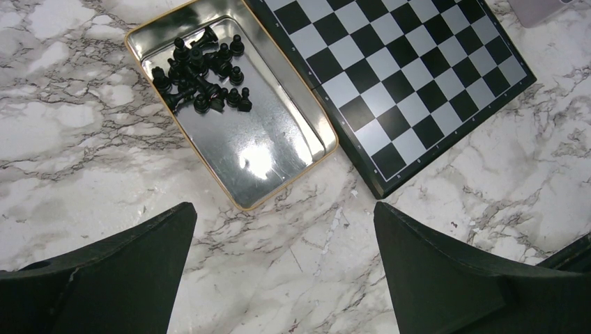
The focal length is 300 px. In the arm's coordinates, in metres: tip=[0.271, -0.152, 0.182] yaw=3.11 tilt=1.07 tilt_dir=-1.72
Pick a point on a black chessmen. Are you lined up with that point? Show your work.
Black chessmen: at (237, 45)
Going straight down, the gripper lands at: (256, 218)
Error right in the picture ≈ -0.026 m
Error up in the picture ≈ 0.180 m
Picture right, in the arm's axes = (cos(yaw), sin(yaw)) = (cos(3.11), sin(3.11)) = (-1.000, 0.032)
Picture up, in the arm's axes = (-sin(yaw), cos(yaw)) = (-0.032, -1.000)
Move = error right * picture right + error up * picture up = -0.026 * (-1.000, 0.032) + 0.180 * (-0.032, -1.000) = (0.020, -0.181) m
Goal = tip + move = (0.271, -0.152) + (0.020, -0.181) = (0.291, -0.333) m
Distance to move = sqrt(0.020^2 + (-0.181)^2) = 0.182 m
Lined up (within 0.02 m)? 0.182 >= 0.02, so no
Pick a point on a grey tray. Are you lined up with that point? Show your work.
Grey tray: at (257, 146)
Going straight down, the gripper lands at: (256, 218)
Error right in the picture ≈ -0.001 m
Error up in the picture ≈ 0.075 m
Picture right, in the arm's axes = (cos(yaw), sin(yaw)) = (cos(3.11), sin(3.11)) = (-1.000, 0.032)
Picture up, in the arm's axes = (-sin(yaw), cos(yaw)) = (-0.032, -1.000)
Move = error right * picture right + error up * picture up = -0.001 * (-1.000, 0.032) + 0.075 * (-0.032, -1.000) = (-0.001, -0.075) m
Goal = tip + move = (0.271, -0.152) + (-0.001, -0.075) = (0.270, -0.227) m
Distance to move = sqrt((-0.001)^2 + (-0.075)^2) = 0.075 m
Lined up (within 0.02 m)? 0.075 >= 0.02, so no
